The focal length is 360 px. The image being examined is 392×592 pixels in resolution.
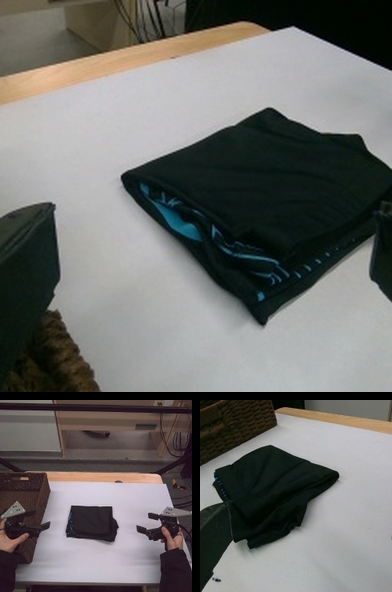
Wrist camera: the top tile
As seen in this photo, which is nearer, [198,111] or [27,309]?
[27,309]

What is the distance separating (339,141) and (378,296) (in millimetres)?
146

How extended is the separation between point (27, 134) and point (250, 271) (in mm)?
242

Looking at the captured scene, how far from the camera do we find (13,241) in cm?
7.1

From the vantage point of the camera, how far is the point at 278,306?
0.779 feet

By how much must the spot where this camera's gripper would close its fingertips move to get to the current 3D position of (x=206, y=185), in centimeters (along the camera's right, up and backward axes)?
(0.4, 1.6, -15.9)

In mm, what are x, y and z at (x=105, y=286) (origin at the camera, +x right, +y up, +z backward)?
(-60, -59, -229)

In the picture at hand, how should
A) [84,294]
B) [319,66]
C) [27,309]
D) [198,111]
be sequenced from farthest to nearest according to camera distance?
[319,66]
[198,111]
[84,294]
[27,309]

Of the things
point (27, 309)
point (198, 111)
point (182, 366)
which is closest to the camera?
point (27, 309)

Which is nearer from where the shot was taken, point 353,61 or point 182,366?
point 182,366

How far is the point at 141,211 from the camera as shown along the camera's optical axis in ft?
0.919

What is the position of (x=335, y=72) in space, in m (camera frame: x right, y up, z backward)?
(0.204, 0.181, -0.531)

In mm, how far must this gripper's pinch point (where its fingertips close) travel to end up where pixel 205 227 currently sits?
133

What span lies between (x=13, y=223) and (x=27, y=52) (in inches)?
75.88

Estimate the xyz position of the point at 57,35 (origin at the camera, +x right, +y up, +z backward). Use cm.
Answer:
(-75.1, 87.4, -187.7)

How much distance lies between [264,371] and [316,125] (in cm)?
29.4

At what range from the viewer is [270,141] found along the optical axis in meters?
0.332

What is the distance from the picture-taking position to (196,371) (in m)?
0.201

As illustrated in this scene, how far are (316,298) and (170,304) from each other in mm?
101

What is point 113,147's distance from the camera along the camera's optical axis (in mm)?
331

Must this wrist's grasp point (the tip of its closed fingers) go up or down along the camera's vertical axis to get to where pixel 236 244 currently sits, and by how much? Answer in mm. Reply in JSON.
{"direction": "down", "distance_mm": 25}

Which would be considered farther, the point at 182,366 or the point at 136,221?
the point at 136,221

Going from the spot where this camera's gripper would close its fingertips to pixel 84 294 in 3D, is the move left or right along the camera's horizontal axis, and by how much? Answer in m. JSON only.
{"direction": "left", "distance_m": 0.075}

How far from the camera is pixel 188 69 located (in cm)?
47.0

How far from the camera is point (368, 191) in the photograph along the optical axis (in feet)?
0.943

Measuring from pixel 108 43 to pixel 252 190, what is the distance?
1.739m

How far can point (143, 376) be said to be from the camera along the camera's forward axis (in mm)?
194
